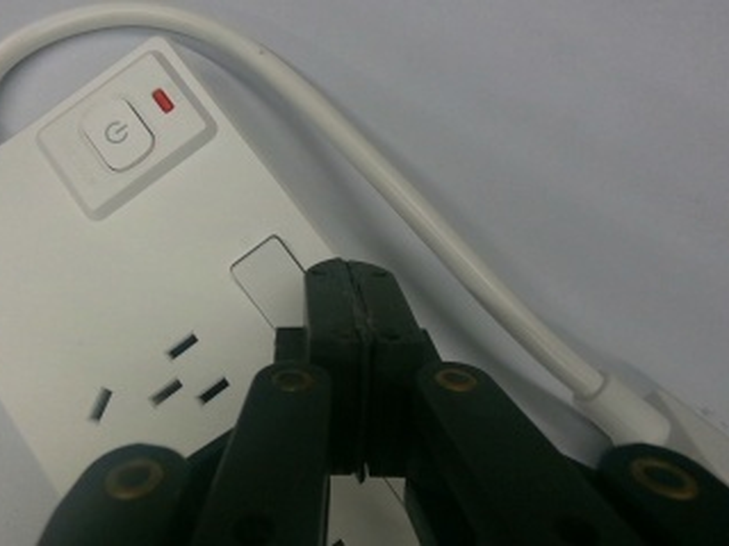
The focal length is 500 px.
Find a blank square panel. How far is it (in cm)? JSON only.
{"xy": [269, 278], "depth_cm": 11.7}
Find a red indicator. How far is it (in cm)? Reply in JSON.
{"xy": [162, 103], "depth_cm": 12.2}
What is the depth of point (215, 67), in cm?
15.2
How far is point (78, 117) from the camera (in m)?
0.123
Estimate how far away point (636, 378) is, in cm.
13.4
